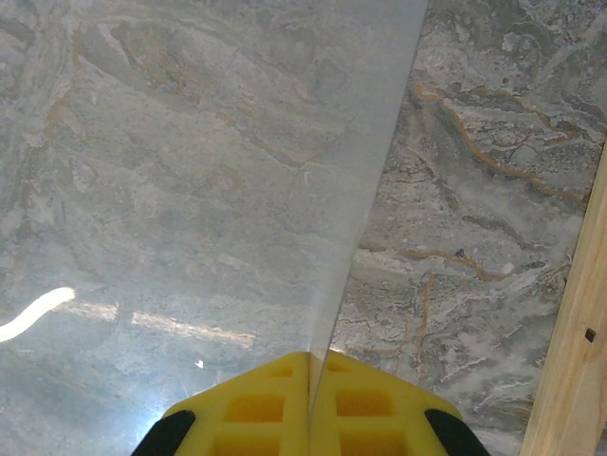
Q1. What's the range from the camera to the spot at x=250, y=59? Report lengths in mm. Digits only.
A1. 138

Q2. Compute the depth of the spot at x=147, y=212 in camera coordinates. Report lengths in mm. Digits only.
A2. 161

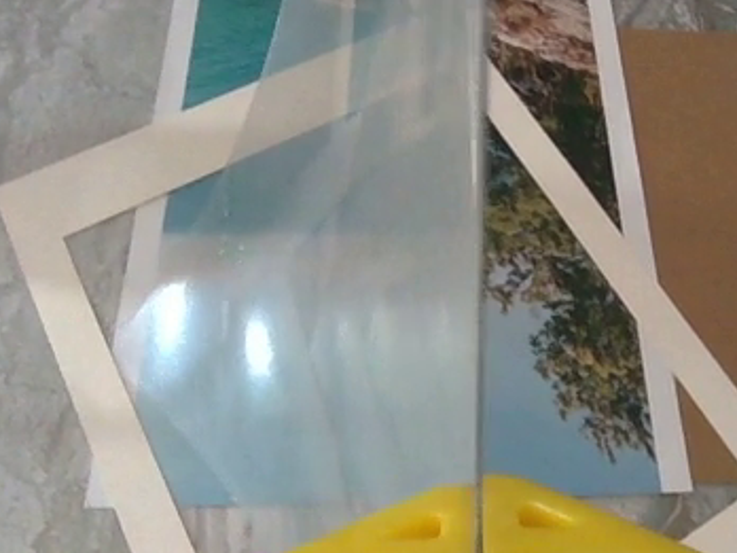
Q3. What's the range from the camera to the spot at x=560, y=32? Report lengths in mm. Digits only.
A3. 542

Q4. Compute the depth of the spot at x=541, y=30 in camera coordinates. Report lengths in mm. Digits only.
A4. 543

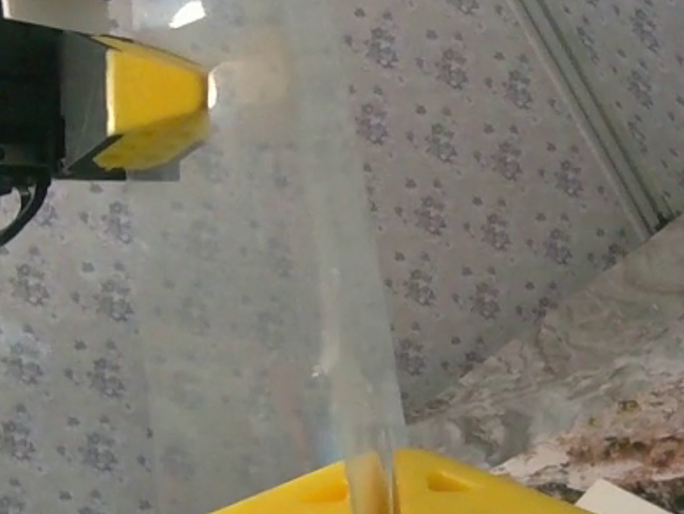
Q5. What's the range from the camera to the spot at x=490, y=327? Report lengths in mm. Digits only.
A5. 848

Q6. Compute the depth of the spot at x=111, y=179 in camera coordinates. Report lengths in mm. Digits only.
A6. 323

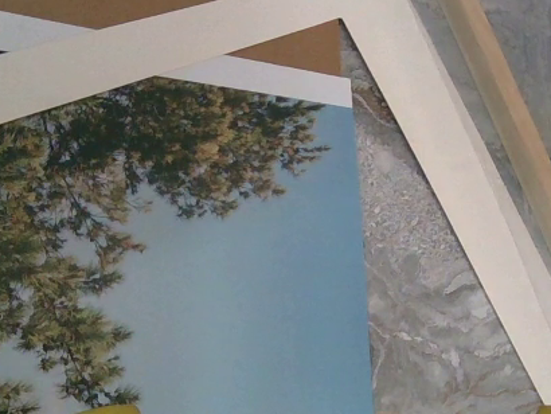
Q7. What's the range from the camera to the spot at x=515, y=77? Report lengths in mm. Digits only.
A7. 321

Q8. Compute the depth of the spot at x=3, y=375 in camera coordinates. Report lengths in mm. Digits only.
A8. 184

